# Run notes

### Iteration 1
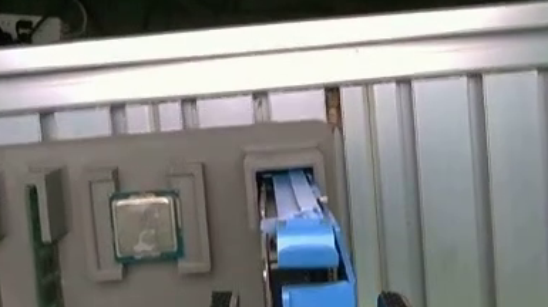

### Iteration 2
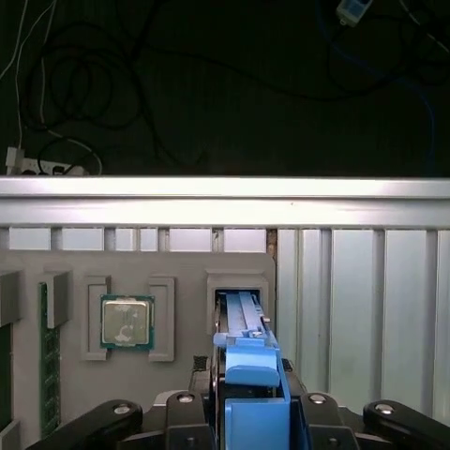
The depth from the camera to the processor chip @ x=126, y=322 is 26 centimeters.

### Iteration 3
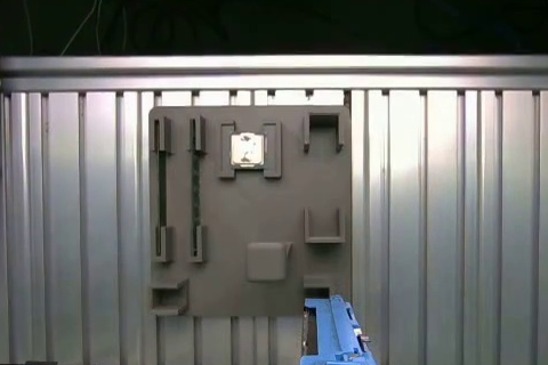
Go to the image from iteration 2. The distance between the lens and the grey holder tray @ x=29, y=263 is 27 centimeters.
